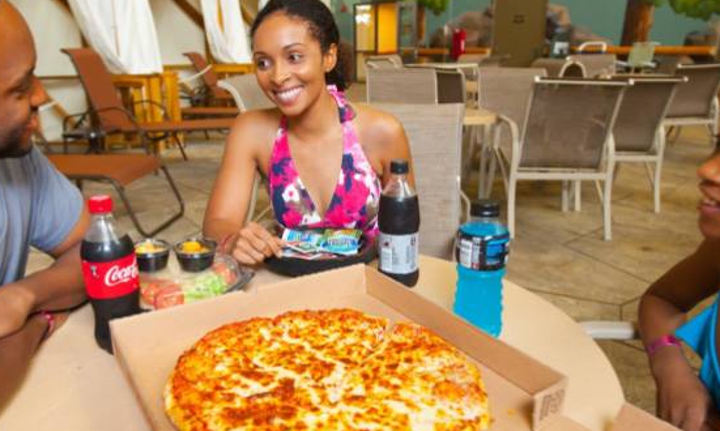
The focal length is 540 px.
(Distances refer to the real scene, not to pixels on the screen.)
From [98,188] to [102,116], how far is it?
0.77 meters

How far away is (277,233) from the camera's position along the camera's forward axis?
1.72 metres

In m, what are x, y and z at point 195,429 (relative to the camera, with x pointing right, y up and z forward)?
(-0.23, -0.29, 0.72)

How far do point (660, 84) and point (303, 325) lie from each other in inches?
146

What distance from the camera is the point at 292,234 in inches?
56.1

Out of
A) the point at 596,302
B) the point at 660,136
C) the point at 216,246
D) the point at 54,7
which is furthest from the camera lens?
the point at 54,7

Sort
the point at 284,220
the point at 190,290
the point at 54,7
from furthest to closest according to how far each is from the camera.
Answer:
the point at 54,7, the point at 284,220, the point at 190,290

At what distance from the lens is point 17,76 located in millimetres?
915

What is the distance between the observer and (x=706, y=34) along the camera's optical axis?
8.63m

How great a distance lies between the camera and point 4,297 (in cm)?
98

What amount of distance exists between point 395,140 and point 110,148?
663cm

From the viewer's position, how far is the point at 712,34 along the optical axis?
8611 millimetres

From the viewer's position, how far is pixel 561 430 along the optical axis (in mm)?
753

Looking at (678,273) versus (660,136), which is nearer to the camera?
(678,273)

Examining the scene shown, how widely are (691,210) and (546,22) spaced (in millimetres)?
5981

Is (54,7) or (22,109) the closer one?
(22,109)

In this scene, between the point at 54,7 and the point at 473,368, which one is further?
the point at 54,7

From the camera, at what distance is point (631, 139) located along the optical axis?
4.23 metres

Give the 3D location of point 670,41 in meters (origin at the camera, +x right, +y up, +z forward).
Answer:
(4.91, 2.77, 8.86)

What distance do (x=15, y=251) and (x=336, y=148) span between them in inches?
41.5

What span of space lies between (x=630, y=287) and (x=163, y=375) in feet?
9.81

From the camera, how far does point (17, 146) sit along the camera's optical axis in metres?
0.98

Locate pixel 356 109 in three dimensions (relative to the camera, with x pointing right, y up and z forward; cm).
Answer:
(-2, 38, 193)
